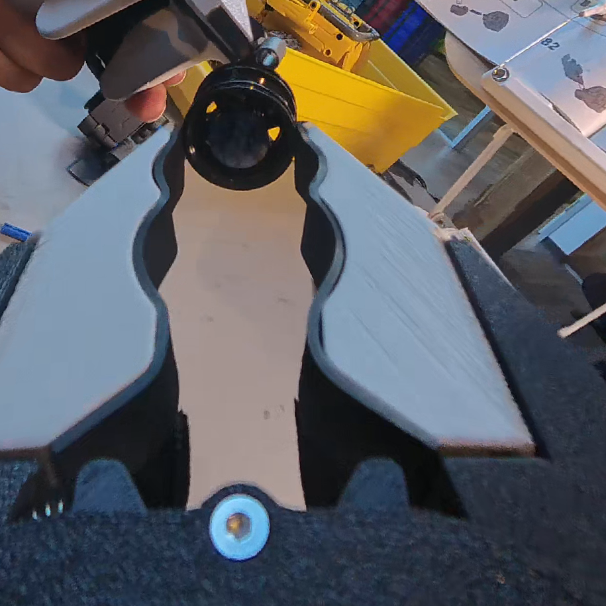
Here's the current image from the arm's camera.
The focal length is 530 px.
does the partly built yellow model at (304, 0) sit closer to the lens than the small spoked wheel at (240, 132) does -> No.
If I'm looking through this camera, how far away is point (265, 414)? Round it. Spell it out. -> Eleven inches.
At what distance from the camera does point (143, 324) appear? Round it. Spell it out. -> Three inches.
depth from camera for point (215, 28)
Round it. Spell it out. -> Five inches.
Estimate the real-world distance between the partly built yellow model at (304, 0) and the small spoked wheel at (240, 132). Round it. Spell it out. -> Fourteen inches.
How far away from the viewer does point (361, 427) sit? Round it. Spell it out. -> Three inches.
